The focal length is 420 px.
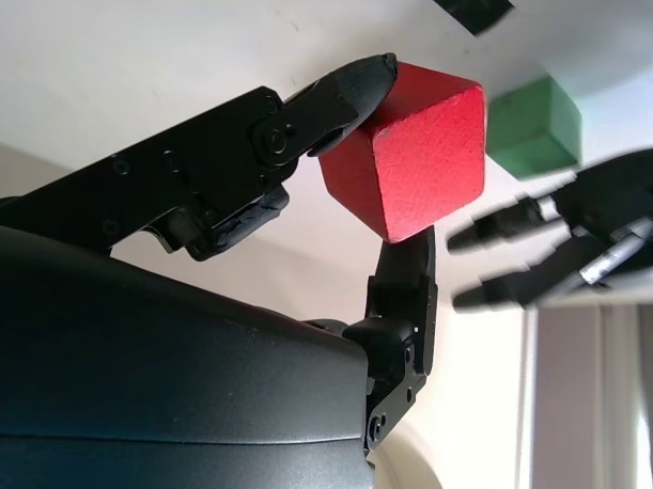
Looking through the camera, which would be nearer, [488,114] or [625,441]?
[488,114]

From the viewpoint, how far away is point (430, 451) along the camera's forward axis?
0.921 meters

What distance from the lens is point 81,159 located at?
57.8cm

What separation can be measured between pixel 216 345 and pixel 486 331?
1.181 metres

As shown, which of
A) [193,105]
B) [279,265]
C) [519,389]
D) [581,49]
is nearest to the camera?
[581,49]

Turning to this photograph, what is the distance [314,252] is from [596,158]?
0.505m

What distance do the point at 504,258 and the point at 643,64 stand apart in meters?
0.384

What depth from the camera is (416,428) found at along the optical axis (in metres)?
0.911

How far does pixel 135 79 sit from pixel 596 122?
0.386m

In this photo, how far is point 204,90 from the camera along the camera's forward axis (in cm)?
37.3

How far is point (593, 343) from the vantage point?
147.3 cm

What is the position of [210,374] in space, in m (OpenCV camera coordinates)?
(-0.018, 0.020, 0.064)

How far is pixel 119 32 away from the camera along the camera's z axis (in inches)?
12.87

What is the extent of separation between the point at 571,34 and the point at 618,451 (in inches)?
61.07

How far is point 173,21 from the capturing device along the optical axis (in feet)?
0.996

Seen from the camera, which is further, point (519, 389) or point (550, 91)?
point (519, 389)

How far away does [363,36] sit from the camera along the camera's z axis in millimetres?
279

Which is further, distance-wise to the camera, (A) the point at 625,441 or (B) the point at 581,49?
(A) the point at 625,441

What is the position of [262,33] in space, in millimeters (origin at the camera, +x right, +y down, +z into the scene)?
(-45, -149, 296)

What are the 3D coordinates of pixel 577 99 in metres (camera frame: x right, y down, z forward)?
(0.177, -0.102, 0.290)

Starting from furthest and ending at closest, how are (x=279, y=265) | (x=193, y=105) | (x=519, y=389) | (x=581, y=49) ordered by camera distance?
(x=519, y=389) > (x=279, y=265) > (x=193, y=105) > (x=581, y=49)

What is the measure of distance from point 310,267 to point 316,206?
0.285 metres

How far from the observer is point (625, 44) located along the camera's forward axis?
242 millimetres
